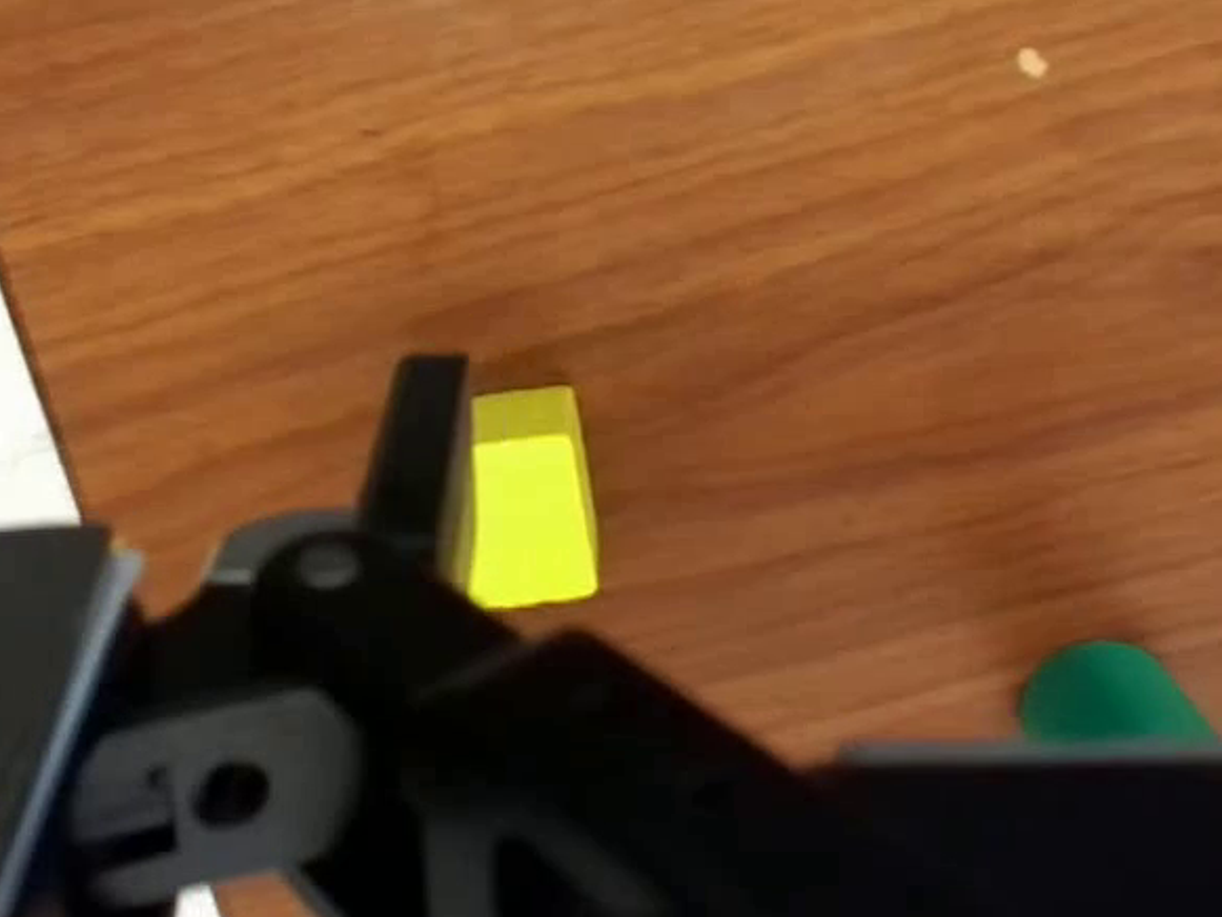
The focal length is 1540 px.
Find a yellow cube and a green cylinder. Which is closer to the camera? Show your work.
Yellow cube: pixel (537, 497), depth ≈ 24.7 cm
Green cylinder: pixel (1113, 699), depth ≈ 28.3 cm
Compare the depths: 24.7 < 28.3
Answer: yellow cube
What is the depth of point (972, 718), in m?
0.304
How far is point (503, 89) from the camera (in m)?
0.270
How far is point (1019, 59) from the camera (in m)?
0.275
